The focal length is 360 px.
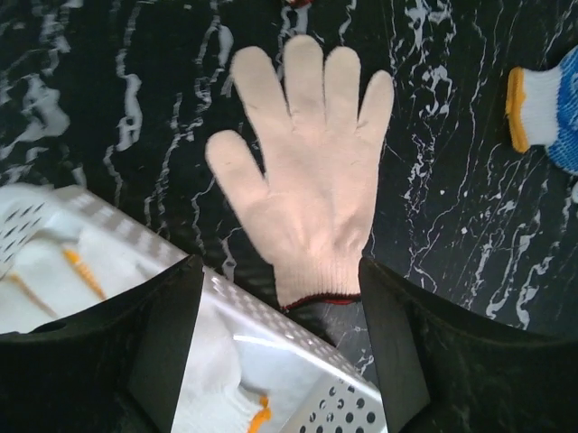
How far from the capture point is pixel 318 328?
322 mm

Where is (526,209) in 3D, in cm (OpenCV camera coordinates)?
(25.0, -1.0, 35.7)

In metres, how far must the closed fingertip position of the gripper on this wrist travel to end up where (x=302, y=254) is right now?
0.144

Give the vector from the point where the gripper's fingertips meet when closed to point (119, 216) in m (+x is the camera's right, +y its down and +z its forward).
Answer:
(-0.109, -0.021, 0.089)

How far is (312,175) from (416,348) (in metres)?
0.210

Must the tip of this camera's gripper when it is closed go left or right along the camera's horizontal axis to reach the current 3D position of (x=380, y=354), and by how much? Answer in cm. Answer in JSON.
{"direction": "right", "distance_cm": 3.3}

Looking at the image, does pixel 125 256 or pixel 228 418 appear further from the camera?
pixel 228 418

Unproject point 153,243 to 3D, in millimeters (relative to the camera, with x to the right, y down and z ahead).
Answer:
(-86, 16, 234)

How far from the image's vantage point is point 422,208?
32.5 centimetres

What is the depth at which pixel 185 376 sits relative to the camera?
10.82 inches

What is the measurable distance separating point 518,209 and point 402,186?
0.459 feet

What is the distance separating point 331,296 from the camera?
0.988ft

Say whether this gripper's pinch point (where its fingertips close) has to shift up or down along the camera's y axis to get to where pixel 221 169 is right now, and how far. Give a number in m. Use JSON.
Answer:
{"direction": "up", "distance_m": 0.057}

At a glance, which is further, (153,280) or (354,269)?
(354,269)

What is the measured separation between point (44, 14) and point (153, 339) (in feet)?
0.783

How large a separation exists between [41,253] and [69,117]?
9.4 centimetres

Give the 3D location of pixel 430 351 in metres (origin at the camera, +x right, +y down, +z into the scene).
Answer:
(0.032, 0.029, 0.077)

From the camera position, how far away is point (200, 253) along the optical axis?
0.921 ft

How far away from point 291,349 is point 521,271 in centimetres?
29.2

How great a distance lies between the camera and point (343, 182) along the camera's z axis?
293 millimetres

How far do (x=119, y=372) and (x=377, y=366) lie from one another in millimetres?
83

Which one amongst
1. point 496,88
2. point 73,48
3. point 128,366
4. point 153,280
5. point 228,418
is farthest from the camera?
point 496,88

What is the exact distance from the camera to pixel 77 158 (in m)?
0.244

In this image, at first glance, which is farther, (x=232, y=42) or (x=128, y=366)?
(x=232, y=42)

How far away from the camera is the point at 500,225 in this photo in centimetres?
35.3

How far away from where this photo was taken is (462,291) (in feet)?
1.176

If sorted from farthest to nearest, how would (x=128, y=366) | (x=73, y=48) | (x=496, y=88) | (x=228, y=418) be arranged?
(x=496, y=88) > (x=228, y=418) > (x=73, y=48) > (x=128, y=366)
